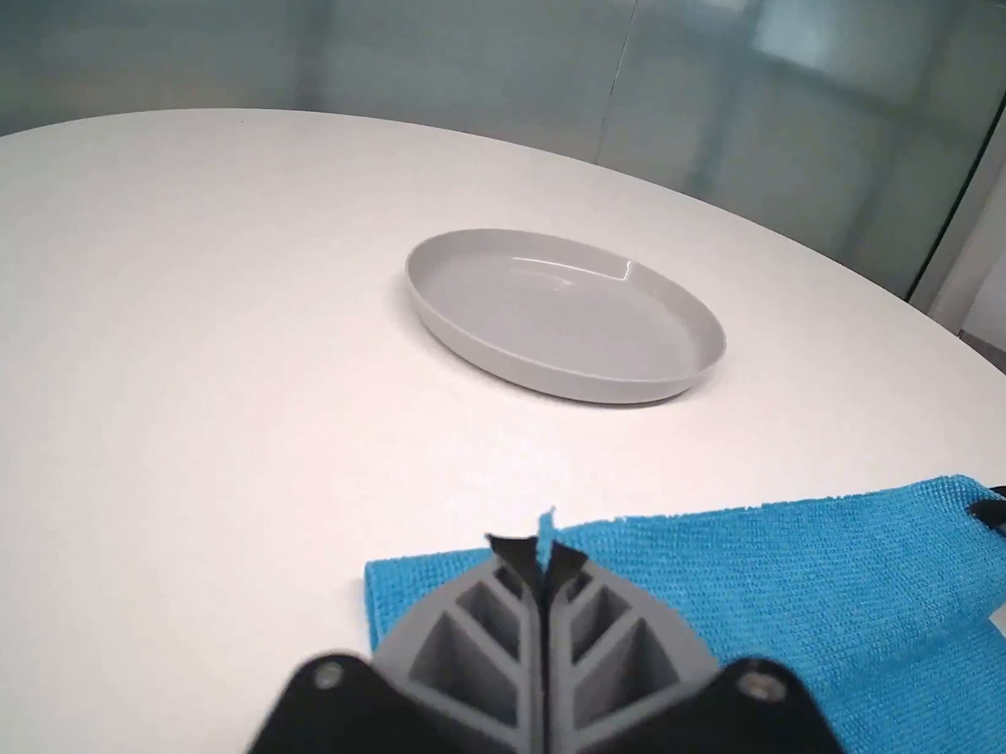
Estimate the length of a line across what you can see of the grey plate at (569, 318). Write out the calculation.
Real span ≈ 17.9 cm
Edge pixels: (408, 281), (722, 355)
Span in pixels = √((722 - 408)² + (355 - 281)²) = 323 px
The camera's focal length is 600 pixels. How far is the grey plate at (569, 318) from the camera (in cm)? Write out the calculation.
Distance from the camera = focal length × real span / span in pixels = 600 × 17.9 / 323 = 33.3 cm
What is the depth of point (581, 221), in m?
0.544
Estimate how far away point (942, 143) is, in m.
1.457
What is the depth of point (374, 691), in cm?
7.5
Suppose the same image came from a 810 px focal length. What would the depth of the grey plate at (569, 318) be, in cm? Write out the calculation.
Distance from the camera = focal length × real span / span in pixels = 810 × 17.9 / 323 = 44.9 cm
